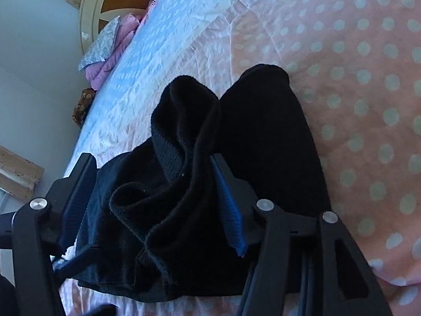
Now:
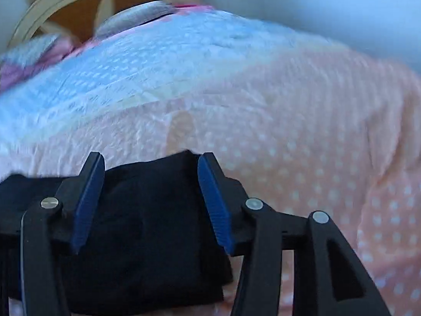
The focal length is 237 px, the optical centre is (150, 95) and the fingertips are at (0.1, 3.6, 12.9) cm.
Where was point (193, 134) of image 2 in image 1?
[262, 30]
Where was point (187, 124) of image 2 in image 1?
[252, 22]
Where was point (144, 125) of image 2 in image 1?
[213, 48]
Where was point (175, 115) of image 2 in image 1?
[237, 21]
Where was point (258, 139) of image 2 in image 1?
out of view
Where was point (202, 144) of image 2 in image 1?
[273, 36]
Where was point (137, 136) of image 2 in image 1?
[208, 64]
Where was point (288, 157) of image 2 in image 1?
out of view
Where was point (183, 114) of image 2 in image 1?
[246, 15]
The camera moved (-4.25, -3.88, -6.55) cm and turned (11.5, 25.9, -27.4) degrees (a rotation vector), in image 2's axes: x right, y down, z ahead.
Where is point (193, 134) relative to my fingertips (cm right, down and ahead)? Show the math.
Same point in image 1: (262, 30)
Lens distortion: too large to triangulate
Depth by eye ≈ 32.0 cm
Right of the camera ≈ 6.1 cm
Down from the camera ≈ 5.4 cm
Offset = (right, down, depth) − fingertips = (6.1, 5.4, 32.0) − (0.1, 3.6, 12.9) = (6.0, 1.8, 19.1) cm
If I closed now, would that point be between the fingertips? no
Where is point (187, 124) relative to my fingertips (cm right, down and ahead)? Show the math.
Same point in image 1: (252, 22)
Lens distortion: too large to triangulate
Depth by eye ≈ 35.0 cm
Right of the camera = (x − centre x) × depth / focal length = (187 − 150) × 35.0 / 237 = 5.5 cm
Down from the camera = (y − centre y) × depth / focal length = (124 − 95) × 35.0 / 237 = 4.3 cm
Offset = (right, down, depth) − fingertips = (5.5, 4.3, 35.0) − (0.1, 3.6, 12.9) = (5.4, 0.7, 22.1) cm
If I closed now, would that point be between the fingertips? no
